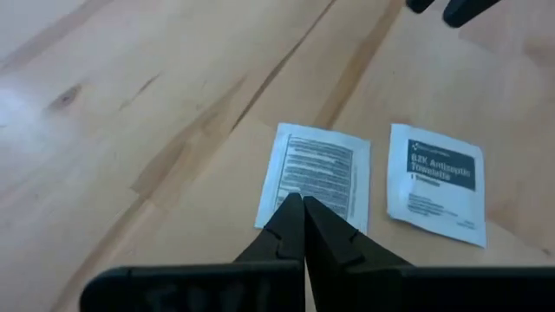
How wide is the white square packet at (436,163), so I know how far to open the claw? [cm]
Answer: 5.1 cm
How much distance separates the camera from the white square packet at (436,163)? [cm]
Answer: 14.8 cm
